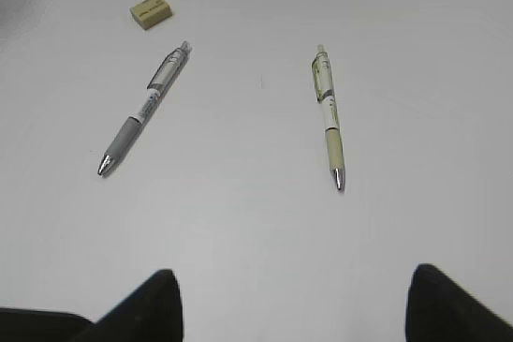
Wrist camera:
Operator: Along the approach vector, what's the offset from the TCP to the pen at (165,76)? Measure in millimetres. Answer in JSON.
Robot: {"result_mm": 313}
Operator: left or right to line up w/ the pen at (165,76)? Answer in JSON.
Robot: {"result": "left"}
